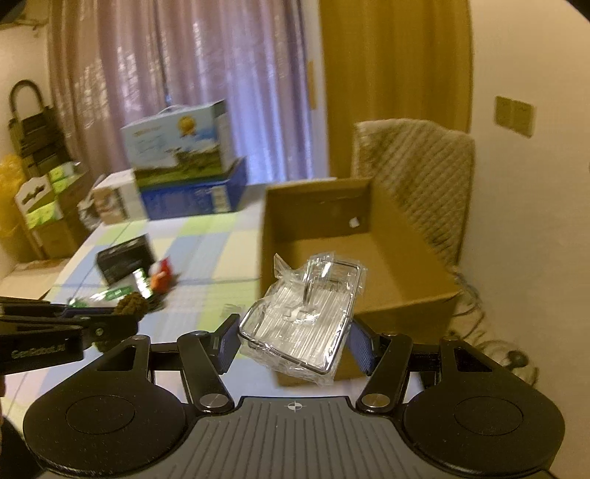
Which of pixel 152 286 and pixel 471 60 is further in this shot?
pixel 471 60

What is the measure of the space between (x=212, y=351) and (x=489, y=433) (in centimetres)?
9.1

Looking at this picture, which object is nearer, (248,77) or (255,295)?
(255,295)

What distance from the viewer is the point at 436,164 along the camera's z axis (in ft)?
2.53

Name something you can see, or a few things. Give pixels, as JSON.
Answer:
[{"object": "plastic-wrapped clear hook", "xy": [304, 317]}]

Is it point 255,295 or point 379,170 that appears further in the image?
point 379,170

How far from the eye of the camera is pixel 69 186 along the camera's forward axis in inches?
42.48

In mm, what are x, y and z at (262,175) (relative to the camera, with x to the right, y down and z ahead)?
(-201, -505, 1699)

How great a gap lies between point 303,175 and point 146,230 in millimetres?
1174

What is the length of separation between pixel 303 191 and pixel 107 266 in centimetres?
43.2

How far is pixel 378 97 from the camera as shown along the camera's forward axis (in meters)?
0.71

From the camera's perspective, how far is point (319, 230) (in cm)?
57.9

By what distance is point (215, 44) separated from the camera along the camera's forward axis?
1218mm

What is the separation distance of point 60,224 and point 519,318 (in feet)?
6.27

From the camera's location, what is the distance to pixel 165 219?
0.74 metres

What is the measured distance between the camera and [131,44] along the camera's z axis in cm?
110.9

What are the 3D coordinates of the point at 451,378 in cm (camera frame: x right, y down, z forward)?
(4.3, 3.3, 6.1)

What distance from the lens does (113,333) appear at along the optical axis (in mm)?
143
